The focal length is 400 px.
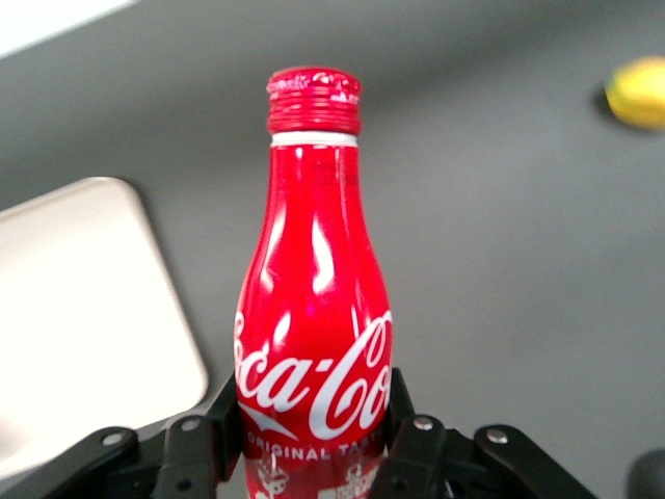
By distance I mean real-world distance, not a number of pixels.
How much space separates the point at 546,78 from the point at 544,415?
359 millimetres

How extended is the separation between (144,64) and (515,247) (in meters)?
0.438

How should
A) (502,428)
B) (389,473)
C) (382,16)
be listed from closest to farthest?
(389,473) → (502,428) → (382,16)

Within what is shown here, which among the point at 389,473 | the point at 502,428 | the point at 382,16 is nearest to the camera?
the point at 389,473

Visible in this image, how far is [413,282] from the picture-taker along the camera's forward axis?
1.407 ft

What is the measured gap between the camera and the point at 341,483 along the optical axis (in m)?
0.104

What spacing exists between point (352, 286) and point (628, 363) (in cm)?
46.8

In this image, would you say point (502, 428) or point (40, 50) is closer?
point (502, 428)

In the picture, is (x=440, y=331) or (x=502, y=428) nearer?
(x=502, y=428)

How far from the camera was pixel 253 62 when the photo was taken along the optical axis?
1.370ft

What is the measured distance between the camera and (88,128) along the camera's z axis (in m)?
0.424

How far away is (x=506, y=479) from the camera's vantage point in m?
0.088

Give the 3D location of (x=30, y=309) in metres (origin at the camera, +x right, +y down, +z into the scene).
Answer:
(-0.336, 0.065, 0.434)

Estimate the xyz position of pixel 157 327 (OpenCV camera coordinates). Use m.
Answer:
(-0.193, 0.084, 0.427)

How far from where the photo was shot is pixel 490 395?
0.433 m

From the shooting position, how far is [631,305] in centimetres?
42.4

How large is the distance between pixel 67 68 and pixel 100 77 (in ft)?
0.121

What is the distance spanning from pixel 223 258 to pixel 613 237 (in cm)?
41.5

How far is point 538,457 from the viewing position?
0.090 m

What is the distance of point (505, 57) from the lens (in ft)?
1.353

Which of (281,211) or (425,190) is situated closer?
(281,211)

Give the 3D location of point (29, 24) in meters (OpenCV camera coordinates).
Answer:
(-0.326, -0.239, 0.422)

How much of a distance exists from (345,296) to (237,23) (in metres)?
0.420
